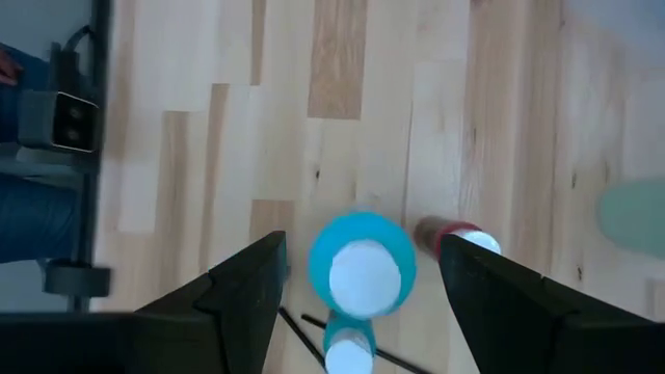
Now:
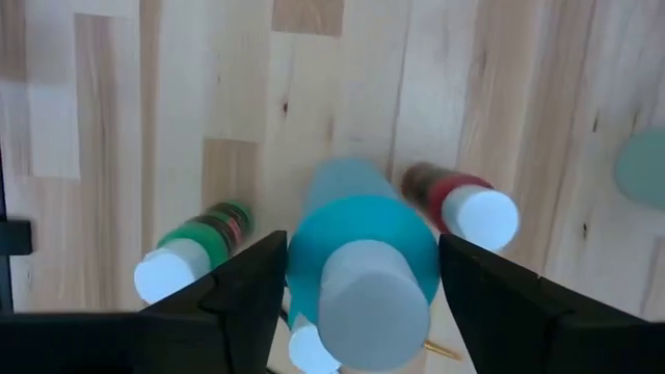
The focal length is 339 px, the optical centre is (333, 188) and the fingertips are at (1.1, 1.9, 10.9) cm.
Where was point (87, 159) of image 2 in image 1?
[161, 217]
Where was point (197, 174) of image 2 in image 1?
[245, 227]
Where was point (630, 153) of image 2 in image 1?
[606, 204]
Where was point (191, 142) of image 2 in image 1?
[242, 203]
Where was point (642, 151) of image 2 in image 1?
[614, 202]
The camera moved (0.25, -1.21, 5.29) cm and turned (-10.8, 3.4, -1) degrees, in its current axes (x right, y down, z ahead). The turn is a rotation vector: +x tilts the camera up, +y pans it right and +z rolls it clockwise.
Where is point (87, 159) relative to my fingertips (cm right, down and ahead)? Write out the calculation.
Same point in image 1: (161, 217)
Lens distortion: small
Corrected for the turn = (161, 217) rotated by (10.8, -3.4, 1) degrees = (134, 149)
Parallax in x = 134 - 87 = 47 px
Pixels from centre = 134 - 333 = -199 px
Depth = (focal length × move right - pixels from centre × move ahead) / parallax = (339 × 0.25 - (-199) × 5.29) / 47 = (84.75 - (-1052.71)) / 47 = 1137.46 / 47 = 24.2 cm
Right of the camera ≈ -17.7 cm
Down from the camera ≈ -2.1 cm
Offset = (right, down, depth) - fingertips = (-17.7, -2.1, 24.2) - (1.1, 1.9, 10.9) = (-18.8, -4.0, 13.3) cm
If I closed now, would that point be between the fingertips? no
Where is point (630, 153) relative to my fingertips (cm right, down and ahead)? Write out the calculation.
Same point in image 1: (606, 204)
Lens distortion: small
Corrected for the turn = (606, 204) rotated by (10.8, -3.4, 1) degrees = (576, 145)
Parallax in x = 576 - 630 = -54 px
Pixels from centre = 576 - 333 = 243 px
Depth = (focal length × move right - pixels from centre × move ahead) / parallax = (339 × 0.25 - 243 × 5.29) / (-54) = (84.75 - 1285.47) / (-54) = -1200.72 / (-54) = 22.2 cm
Right of the camera ≈ 19.7 cm
Down from the camera ≈ -2.4 cm
Offset = (right, down, depth) - fingertips = (19.7, -2.4, 22.2) - (1.1, 1.9, 10.9) = (18.6, -4.3, 11.3) cm
If I closed now, would that point be between the fingertips? no
